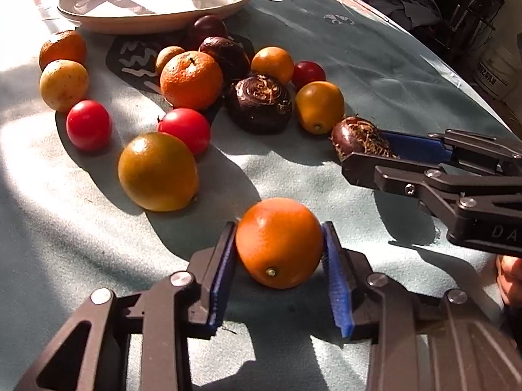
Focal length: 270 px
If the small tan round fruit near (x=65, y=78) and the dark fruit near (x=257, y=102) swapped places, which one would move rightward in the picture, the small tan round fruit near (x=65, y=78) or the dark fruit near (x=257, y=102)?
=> The small tan round fruit
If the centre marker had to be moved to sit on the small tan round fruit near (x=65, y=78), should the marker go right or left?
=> Left
